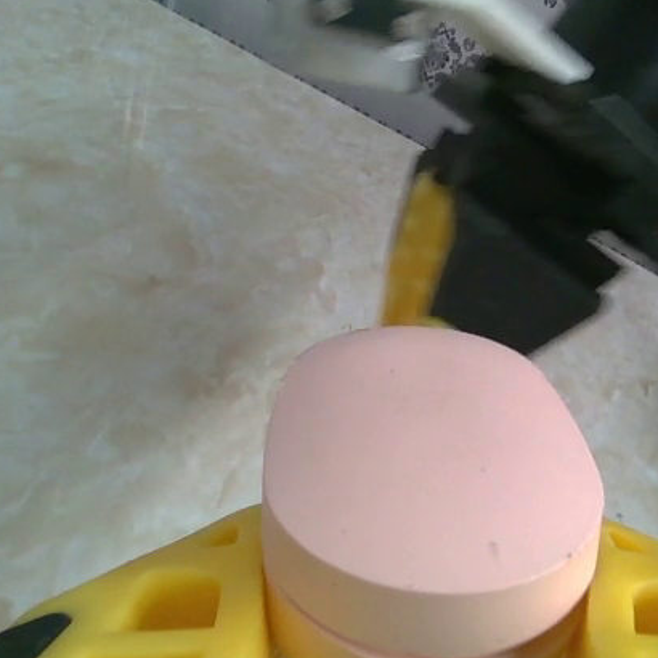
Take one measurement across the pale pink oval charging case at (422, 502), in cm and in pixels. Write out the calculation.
True span ≈ 3.6 cm
Edges: (264, 498), (603, 508)
Apparent span = sqrt((603 - 264)^2 + (508 - 498)^2) = 339 px
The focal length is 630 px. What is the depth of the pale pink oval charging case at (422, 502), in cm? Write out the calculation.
Distance from the camera = focal length * true span / apparent span = 630 * 3.6 / 339 = 6.7 cm
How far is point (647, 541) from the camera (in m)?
0.079
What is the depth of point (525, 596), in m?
0.060
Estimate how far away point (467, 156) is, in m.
0.176
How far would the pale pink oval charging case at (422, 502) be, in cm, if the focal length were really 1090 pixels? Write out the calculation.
Distance from the camera = focal length * true span / apparent span = 1090 * 3.6 / 339 = 11.6 cm
